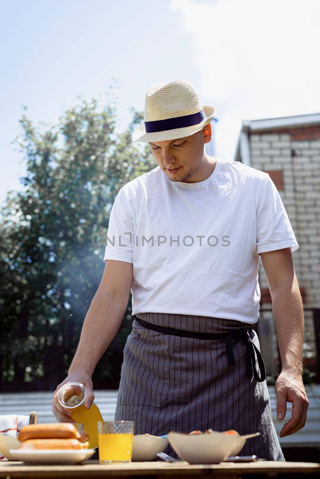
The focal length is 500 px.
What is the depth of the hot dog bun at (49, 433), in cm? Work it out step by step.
Edges: (18, 433), (77, 430)
Real size ≈ 12.9 cm
Apparent size = √((77 - 18)² + (433 - 430)²) = 59 px
Depth = focal length · real size / apparent size = 500 · 12.9 / 59 = 109.3 cm
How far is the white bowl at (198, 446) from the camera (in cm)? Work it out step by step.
Edges: (169, 443), (237, 443)
Real size ≈ 14.1 cm
Apparent size = 237 - 169 = 68 px
Depth = focal length · real size / apparent size = 500 · 14.1 / 68 = 103.7 cm
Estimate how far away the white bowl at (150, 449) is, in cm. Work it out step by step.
Edges: (132, 444), (168, 444)
Real size ≈ 8.6 cm
Apparent size = 168 - 132 = 36 px
Depth = focal length · real size / apparent size = 500 · 8.6 / 36 = 119.4 cm
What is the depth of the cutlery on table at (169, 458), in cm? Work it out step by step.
Edges: (156, 453), (180, 461)
Real size ≈ 5.8 cm
Apparent size = √((180 - 156)² + (461 - 453)²) = 25 px
Depth = focal length · real size / apparent size = 500 · 5.8 / 25 = 116.0 cm
